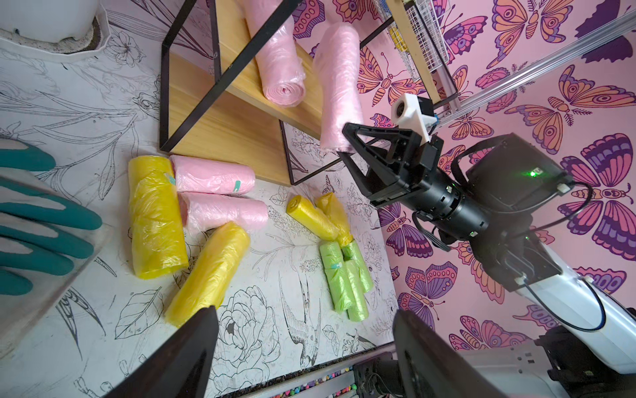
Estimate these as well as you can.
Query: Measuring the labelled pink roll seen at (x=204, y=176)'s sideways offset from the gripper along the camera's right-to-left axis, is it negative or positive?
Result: Positive
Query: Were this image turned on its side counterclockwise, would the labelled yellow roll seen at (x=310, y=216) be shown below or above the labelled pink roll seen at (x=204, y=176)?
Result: Above
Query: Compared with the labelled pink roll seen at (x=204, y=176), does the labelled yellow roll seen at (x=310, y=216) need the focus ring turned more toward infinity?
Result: Yes
